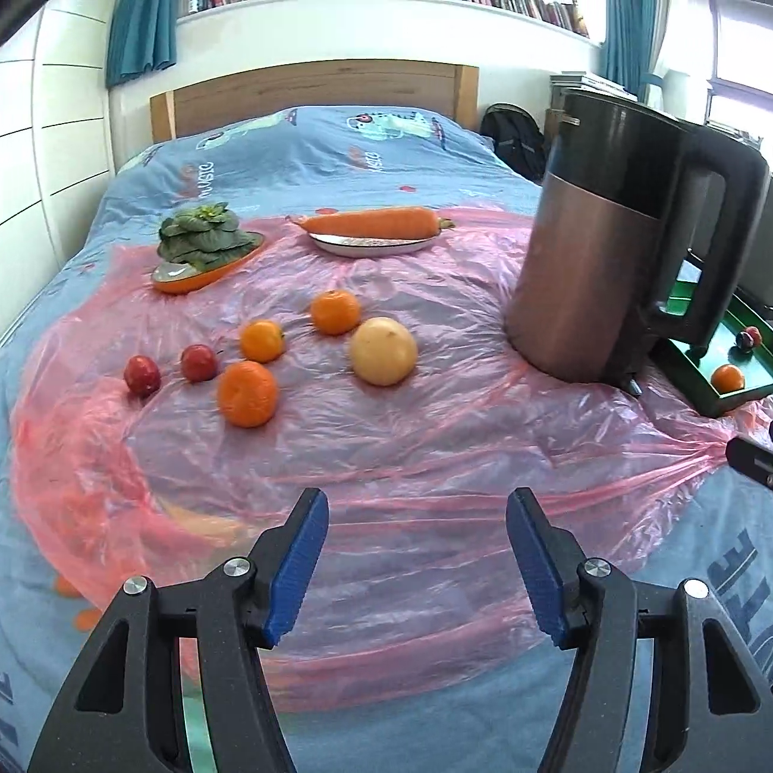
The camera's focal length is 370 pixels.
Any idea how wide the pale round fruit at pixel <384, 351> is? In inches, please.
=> 2.1 in
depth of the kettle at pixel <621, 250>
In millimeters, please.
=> 210 mm
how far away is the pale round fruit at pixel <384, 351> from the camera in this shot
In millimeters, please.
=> 260 mm
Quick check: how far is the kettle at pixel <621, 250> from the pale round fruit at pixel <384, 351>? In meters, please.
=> 0.187 m
